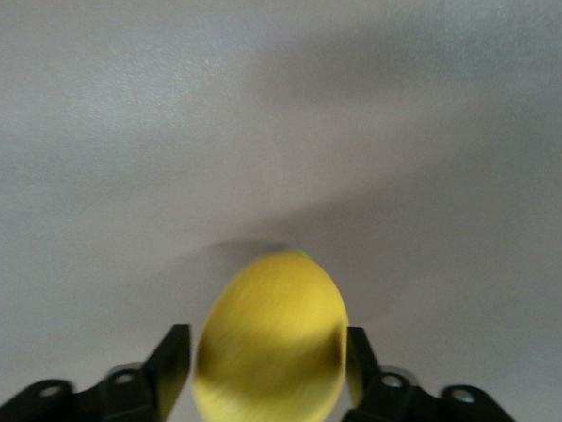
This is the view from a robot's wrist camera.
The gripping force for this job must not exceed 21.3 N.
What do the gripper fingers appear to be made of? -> The gripper fingers appear to be made of black plastic or coated metal.
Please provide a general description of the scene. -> A yellow, lemon-like fruit sits between two black gripper fingers at the bottom of the view. Behind it is a plain grey surface with soft shadows and a faint sheen.
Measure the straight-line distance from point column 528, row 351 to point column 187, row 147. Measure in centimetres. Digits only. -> 23.2
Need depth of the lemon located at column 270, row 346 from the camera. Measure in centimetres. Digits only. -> 13.6
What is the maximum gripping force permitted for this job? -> 21.3 N
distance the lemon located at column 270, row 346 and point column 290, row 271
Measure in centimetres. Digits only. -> 3.3
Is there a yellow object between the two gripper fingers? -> Yes, there is.
